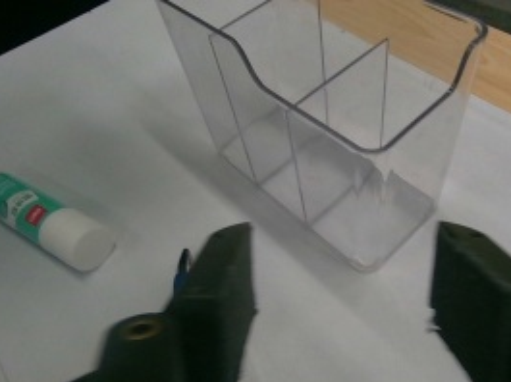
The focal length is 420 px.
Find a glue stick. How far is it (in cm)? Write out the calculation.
Pixel: (78, 240)
Opposite edges: (25, 236), (48, 197)
Size in the image = √((48 - 25)² + (236 - 197)²) = 45 px
Actual size ≈ 2.4 cm
Distance = focal length · actual size / size in the image = 420 · 2.4 / 45 = 22.4 cm
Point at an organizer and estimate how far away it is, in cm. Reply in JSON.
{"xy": [330, 101], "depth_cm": 25.6}
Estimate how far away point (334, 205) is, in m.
0.182
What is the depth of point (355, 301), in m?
0.199
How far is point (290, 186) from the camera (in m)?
0.206
